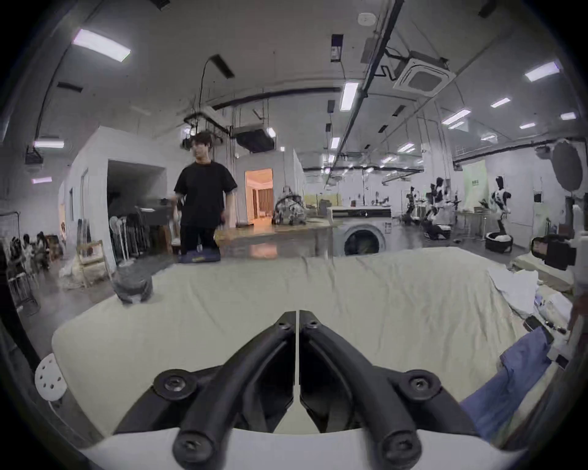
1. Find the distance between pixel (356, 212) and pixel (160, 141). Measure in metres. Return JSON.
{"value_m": 5.47}
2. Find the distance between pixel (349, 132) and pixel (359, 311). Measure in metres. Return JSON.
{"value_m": 6.93}
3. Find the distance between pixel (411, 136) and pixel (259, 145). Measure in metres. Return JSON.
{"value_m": 6.39}
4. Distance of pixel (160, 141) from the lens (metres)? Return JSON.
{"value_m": 3.55}
